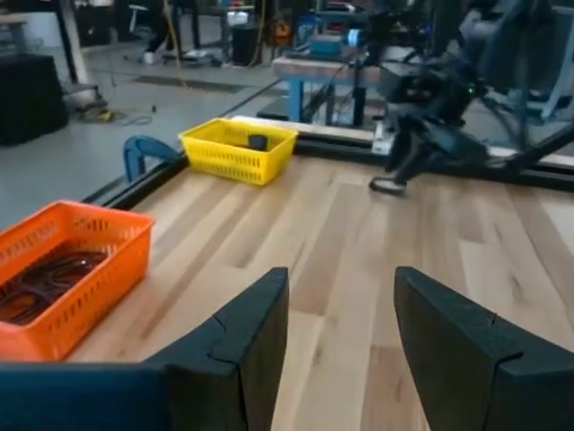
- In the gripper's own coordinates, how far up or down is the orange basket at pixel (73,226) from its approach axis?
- down 3.3 inches
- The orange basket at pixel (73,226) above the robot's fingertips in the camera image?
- yes
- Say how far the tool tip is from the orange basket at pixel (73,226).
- about 14.6 inches
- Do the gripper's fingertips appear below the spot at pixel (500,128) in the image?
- yes
